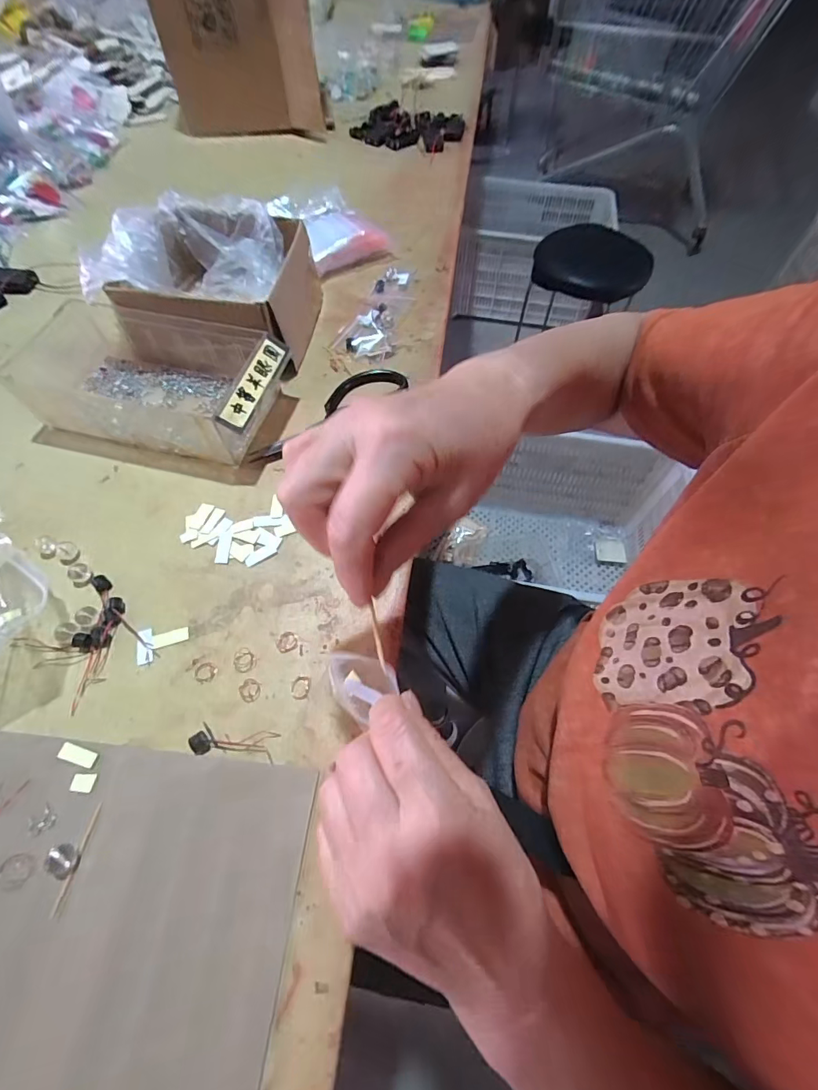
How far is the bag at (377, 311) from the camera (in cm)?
56.1
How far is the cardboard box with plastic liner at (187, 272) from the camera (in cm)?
50.4
